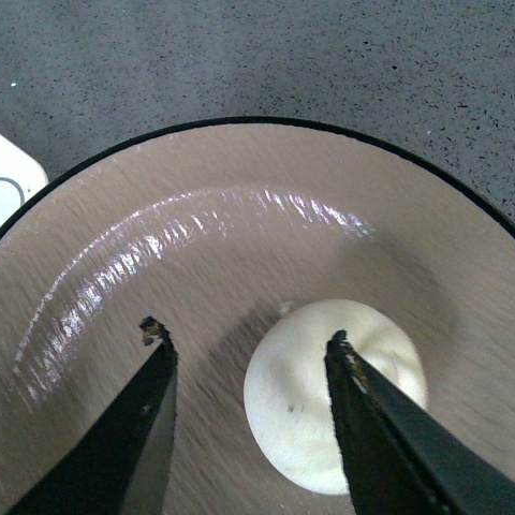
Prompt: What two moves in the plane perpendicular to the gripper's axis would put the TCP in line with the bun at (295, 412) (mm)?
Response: Right 17 mm, down 32 mm.

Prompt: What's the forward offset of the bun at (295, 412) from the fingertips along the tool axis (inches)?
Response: 0.4 in.

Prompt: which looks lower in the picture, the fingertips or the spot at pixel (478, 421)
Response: The spot at pixel (478, 421).

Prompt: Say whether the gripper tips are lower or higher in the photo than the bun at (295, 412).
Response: Higher.

